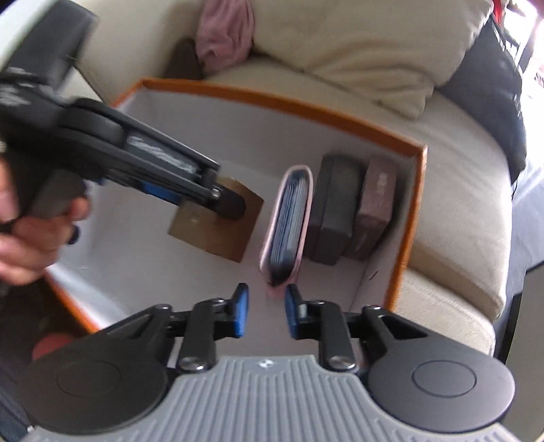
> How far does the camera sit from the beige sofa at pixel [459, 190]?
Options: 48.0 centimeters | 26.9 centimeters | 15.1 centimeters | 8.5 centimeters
26.9 centimeters
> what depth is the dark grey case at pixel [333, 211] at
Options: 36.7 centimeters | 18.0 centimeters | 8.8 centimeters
18.0 centimeters
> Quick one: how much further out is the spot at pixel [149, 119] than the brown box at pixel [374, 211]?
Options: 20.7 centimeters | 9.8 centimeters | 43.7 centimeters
9.8 centimeters
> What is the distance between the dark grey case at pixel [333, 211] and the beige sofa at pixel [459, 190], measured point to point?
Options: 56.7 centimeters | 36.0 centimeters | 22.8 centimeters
22.8 centimeters
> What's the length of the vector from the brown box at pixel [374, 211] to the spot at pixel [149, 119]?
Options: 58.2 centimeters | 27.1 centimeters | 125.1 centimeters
27.1 centimeters
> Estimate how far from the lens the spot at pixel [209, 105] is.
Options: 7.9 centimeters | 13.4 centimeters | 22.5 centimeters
22.5 centimeters
